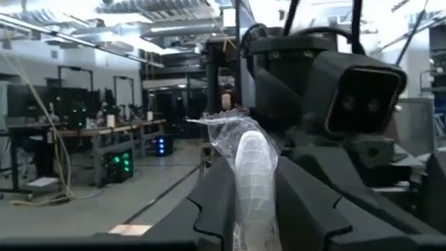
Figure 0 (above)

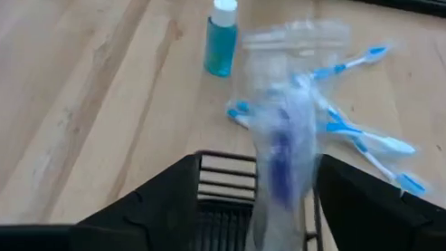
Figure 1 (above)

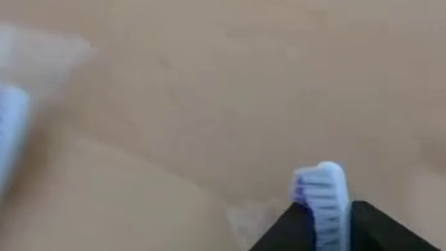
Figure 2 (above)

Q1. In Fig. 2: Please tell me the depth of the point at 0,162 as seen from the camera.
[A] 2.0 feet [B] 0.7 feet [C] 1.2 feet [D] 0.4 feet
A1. D

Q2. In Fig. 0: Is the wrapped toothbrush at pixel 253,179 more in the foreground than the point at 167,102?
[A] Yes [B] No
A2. A

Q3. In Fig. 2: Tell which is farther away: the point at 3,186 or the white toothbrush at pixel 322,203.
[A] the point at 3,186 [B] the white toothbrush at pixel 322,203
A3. A

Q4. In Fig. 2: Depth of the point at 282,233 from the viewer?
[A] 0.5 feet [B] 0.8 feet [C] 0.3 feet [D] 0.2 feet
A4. C

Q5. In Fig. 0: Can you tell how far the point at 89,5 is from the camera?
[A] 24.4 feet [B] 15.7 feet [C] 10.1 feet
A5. B

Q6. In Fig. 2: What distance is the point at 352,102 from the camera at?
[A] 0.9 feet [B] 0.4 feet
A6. B

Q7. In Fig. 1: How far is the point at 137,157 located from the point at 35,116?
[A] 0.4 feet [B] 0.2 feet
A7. A

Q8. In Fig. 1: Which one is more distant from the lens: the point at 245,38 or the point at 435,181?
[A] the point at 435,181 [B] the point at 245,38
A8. B

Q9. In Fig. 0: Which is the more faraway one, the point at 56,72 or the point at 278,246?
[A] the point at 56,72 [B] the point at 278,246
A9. A

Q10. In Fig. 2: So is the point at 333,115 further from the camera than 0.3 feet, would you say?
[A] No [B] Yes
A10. B

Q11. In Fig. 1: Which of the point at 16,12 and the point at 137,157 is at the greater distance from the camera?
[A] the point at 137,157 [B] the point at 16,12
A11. B

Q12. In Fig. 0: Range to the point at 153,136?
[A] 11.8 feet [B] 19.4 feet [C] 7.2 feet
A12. B

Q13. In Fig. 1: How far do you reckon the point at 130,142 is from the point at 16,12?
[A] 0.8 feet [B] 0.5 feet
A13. A

